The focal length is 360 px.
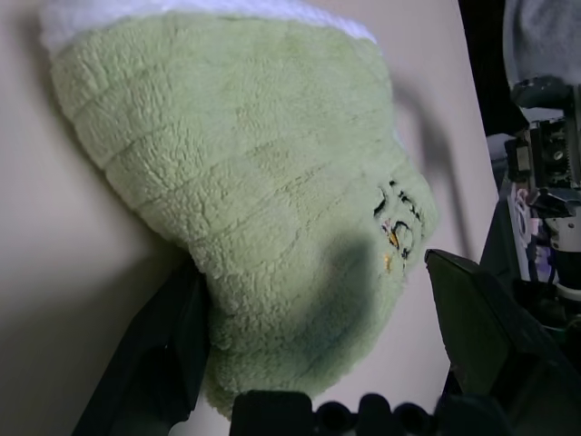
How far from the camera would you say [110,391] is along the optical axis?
6.5cm

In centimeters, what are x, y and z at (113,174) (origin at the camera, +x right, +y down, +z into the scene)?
(-4.7, -1.3, 9.5)

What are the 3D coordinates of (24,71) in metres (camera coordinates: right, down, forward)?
(-0.065, -0.038, 0.087)

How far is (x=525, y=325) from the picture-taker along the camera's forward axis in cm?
7.8

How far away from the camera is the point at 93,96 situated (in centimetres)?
8.8

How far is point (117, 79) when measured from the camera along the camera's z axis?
8.8 centimetres

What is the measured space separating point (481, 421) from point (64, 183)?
105mm

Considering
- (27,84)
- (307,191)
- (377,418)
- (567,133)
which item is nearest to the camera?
(377,418)

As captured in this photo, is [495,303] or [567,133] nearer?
[495,303]

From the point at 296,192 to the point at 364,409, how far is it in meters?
0.070

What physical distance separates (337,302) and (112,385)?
7.4 centimetres

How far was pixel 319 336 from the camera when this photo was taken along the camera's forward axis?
0.115 m

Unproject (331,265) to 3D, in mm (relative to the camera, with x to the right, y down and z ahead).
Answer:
(15, 14, 123)

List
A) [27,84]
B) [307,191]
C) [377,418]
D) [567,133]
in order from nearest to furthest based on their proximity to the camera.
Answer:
[377,418], [27,84], [307,191], [567,133]

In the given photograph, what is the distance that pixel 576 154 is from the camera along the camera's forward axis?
27.0 centimetres

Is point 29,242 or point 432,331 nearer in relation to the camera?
point 29,242

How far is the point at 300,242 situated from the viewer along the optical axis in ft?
0.377

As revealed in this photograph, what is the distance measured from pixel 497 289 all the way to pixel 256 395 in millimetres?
65

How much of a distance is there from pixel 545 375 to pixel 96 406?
8.4 centimetres

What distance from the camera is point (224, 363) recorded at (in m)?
0.102

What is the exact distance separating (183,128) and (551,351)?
0.099 meters

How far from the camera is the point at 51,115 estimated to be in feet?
0.298
